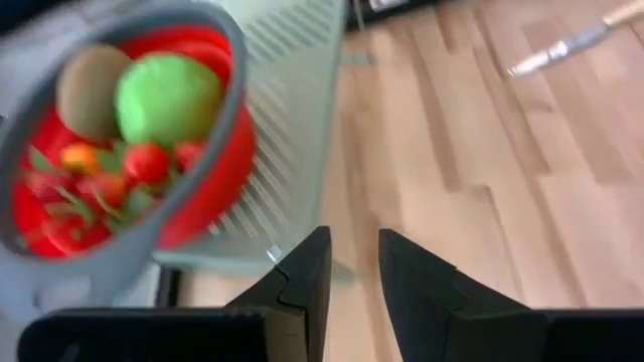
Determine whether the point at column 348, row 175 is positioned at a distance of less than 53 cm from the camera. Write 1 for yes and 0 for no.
1

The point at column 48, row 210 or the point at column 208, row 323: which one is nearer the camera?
the point at column 208, row 323

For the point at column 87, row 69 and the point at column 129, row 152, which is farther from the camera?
the point at column 87, row 69

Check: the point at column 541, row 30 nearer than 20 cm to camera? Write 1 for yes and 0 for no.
0

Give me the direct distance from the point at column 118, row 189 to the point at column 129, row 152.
around 2.4 cm

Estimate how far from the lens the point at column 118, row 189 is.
around 18.7 cm

